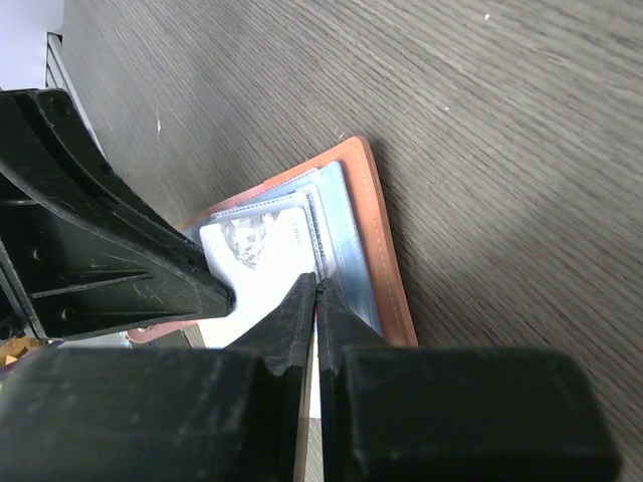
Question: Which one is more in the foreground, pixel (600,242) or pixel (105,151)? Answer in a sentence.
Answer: Depth-wise, of pixel (600,242) and pixel (105,151), the nearer is pixel (600,242).

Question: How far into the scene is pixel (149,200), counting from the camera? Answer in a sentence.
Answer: The image puts pixel (149,200) at a depth of 0.308 meters.

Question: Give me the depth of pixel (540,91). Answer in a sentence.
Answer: The z-distance from the camera to pixel (540,91) is 0.099 meters.

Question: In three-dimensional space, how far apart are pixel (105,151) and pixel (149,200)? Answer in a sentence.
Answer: Taking depth into account, pixel (105,151) and pixel (149,200) are 0.122 meters apart.

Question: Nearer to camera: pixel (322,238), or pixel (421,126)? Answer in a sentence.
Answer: When pixel (322,238) and pixel (421,126) are compared by distance to the camera, the closer is pixel (421,126).

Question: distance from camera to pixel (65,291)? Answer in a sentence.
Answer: The depth of pixel (65,291) is 0.161 meters.

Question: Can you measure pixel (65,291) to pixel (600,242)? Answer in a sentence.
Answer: The direct distance between pixel (65,291) and pixel (600,242) works out to 0.186 meters.

